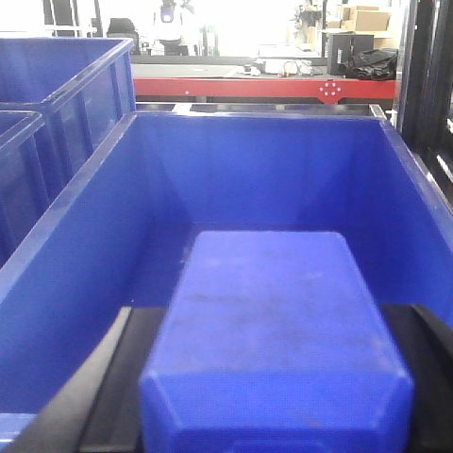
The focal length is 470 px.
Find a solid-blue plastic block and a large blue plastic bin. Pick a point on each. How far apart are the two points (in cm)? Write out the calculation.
Solid-blue plastic block: pixel (275, 354), depth: about 7.3 cm
Large blue plastic bin: pixel (172, 176), depth: about 67.3 cm
Difference across the image: about 16.0 cm
Depth difference = 67.3 - 7.3 = 60.0 cm
Total distance = sqrt(difference across the image^2 + depth difference^2) = sqrt(16.0^2 + 60.0^2) = 62.1 cm
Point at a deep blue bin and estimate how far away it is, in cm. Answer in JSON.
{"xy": [8, 193], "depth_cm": 55.8}
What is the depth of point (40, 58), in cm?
103.4
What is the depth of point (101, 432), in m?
0.071
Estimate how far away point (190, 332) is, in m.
0.078
